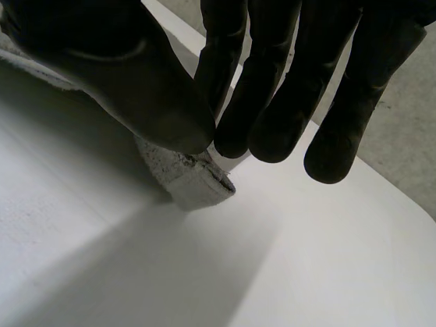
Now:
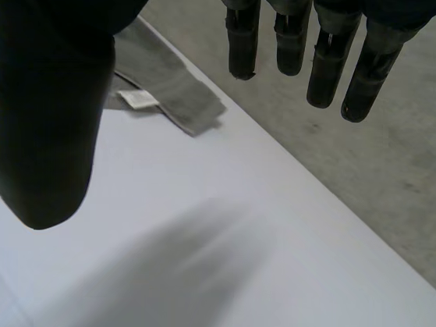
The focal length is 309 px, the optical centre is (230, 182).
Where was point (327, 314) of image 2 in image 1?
[316, 200]
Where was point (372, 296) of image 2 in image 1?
[354, 194]
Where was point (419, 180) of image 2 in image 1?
[389, 96]
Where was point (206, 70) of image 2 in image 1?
[176, 11]
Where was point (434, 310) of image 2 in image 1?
[409, 210]
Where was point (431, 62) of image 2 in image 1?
out of view
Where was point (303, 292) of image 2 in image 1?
[293, 183]
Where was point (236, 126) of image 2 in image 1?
hidden
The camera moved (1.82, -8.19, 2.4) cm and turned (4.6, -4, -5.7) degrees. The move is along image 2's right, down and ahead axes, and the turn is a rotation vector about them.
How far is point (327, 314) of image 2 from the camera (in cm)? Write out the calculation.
In image 1: (316, 200)
Lens distortion: small
With the camera's turn undone = (316, 200) rotated by (-4.6, 4, 5.7) degrees = (337, 236)
Disparity in y = 236 - 314 = -78 px
Pixels from centre = 236 - 182 = 54 px
Depth = (focal length * move down - pixels from centre * move ahead) / disparity = (309 * (-8.19) - 54 * 2.4) / (-78) = (-2530.71 - 129.6) / (-78) = -2660.31 / (-78) = 34.1 cm
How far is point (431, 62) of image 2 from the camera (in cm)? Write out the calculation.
In image 1: out of view, so can't triangulate
Depth by eye ~ 49.2 cm
